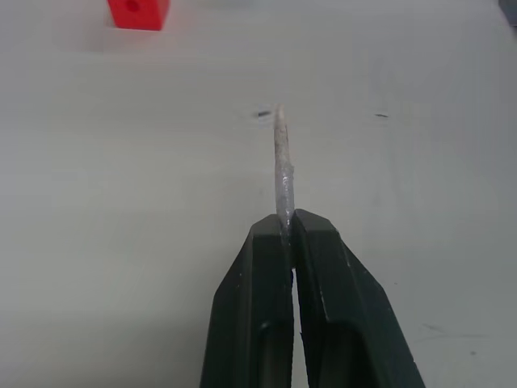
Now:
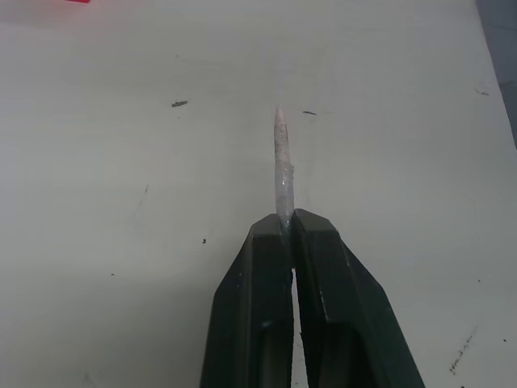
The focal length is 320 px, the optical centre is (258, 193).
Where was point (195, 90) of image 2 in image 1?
[280, 98]
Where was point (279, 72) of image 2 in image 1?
[351, 79]
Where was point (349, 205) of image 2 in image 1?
[444, 190]
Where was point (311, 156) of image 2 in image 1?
[399, 150]
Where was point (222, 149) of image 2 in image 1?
[319, 148]
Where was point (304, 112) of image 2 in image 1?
[382, 113]
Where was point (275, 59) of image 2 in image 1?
[345, 68]
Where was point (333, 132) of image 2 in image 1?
[412, 129]
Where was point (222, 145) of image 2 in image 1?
[318, 144]
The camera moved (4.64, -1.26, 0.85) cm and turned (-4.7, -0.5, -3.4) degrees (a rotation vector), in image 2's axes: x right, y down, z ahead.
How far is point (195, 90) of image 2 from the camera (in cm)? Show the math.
In image 1: (280, 98)
Lens distortion: small
Without the rotation = (280, 98) rotated by (4.7, 0.5, 3.4) degrees = (290, 70)
Parallax in x = 290 - 195 = 95 px
Pixels from centre = 290 - 258 = 32 px
Depth = (focal length × move right - pixels from centre × move ahead) / parallax = (320 × 4.64 - 32 × 0.85) / 95 = (1484.8 - 27.2) / 95 = 1457.6 / 95 = 15.3 cm
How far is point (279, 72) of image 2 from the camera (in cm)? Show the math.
In image 1: (351, 79)
Lens distortion: small
Without the rotation = (351, 79) rotated by (4.7, 0.5, 3.4) degrees = (365, 54)
Parallax in x = 365 - 279 = 86 px
Pixels from centre = 365 - 258 = 107 px
Depth = (focal length × move right - pixels from centre × move ahead) / parallax = (320 × 4.64 - 107 × 0.85) / 86 = (1484.8 - 90.95) / 86 = 1393.85 / 86 = 16.2 cm
